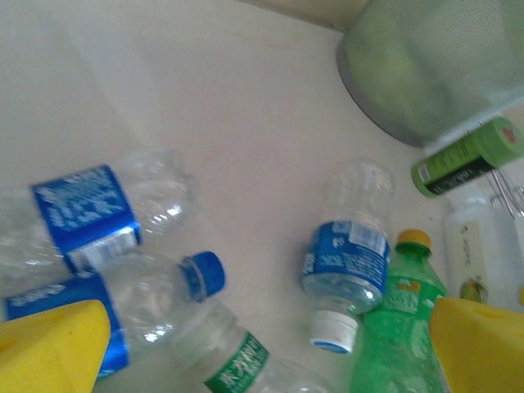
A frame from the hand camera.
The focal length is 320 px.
(1) wrist view, how much up or down to line the jaws with the green bottle at (397, 362), in mm?
Solution: down by 128 mm
(2) Is it a move to the right to line the TCP up with the green bottle at (397, 362)?
Solution: yep
(3) is the green container at (495, 143) left of the jaws
Solution: nope
